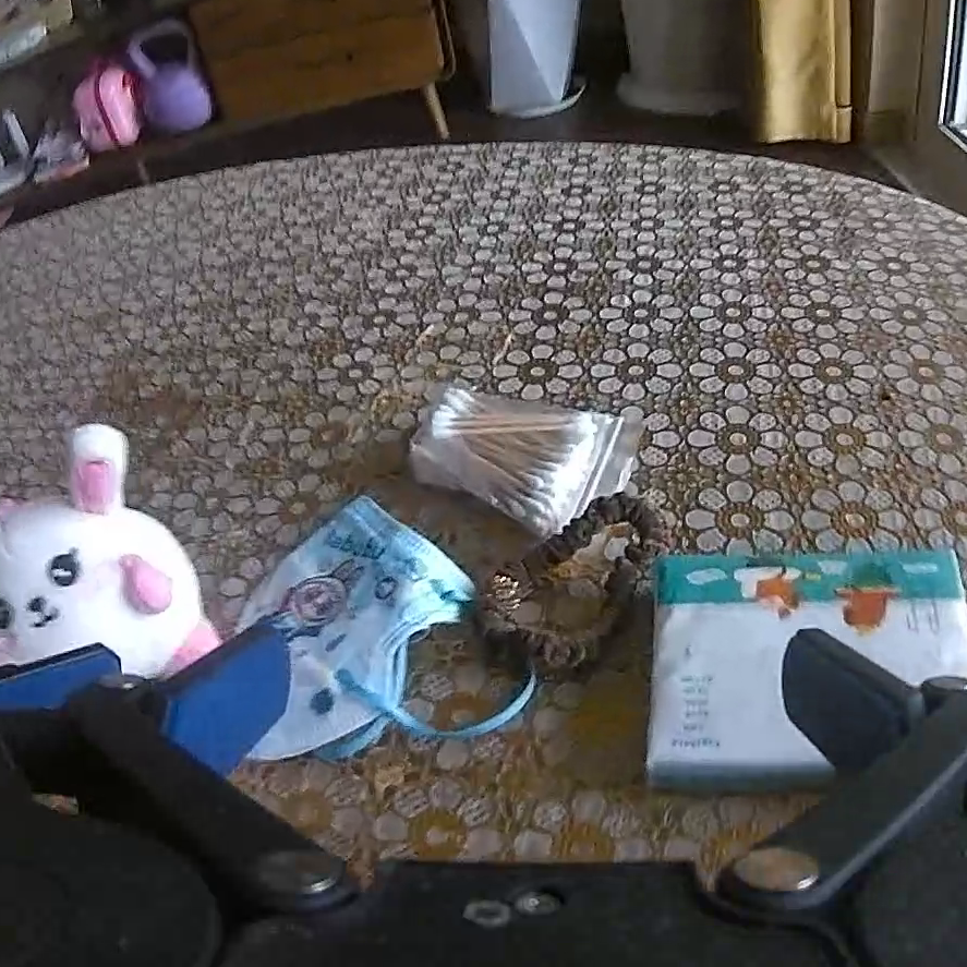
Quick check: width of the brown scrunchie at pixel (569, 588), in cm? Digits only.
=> 4.2
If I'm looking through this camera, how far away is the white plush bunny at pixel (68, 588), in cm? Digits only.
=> 24.6
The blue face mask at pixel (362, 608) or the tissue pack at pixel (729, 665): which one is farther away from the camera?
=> blue face mask
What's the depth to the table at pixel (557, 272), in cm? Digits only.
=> 45.7
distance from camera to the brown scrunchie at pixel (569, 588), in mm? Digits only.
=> 310
